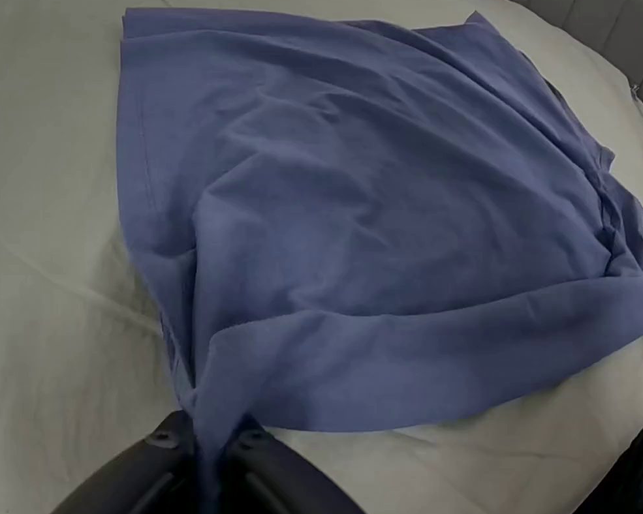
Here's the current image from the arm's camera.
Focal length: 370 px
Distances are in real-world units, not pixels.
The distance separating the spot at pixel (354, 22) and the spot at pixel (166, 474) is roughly 467 millimetres.
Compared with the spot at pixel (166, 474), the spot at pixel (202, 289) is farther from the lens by 89 millimetres.
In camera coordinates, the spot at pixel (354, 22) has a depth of 392 millimetres.
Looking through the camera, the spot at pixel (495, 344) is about 194 millimetres away.
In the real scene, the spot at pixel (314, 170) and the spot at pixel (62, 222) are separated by 155 millimetres, point to point.
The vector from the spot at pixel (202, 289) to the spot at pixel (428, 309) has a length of 119 millimetres.
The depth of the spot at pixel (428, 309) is 198 millimetres.
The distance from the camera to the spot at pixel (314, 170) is 222 millimetres.
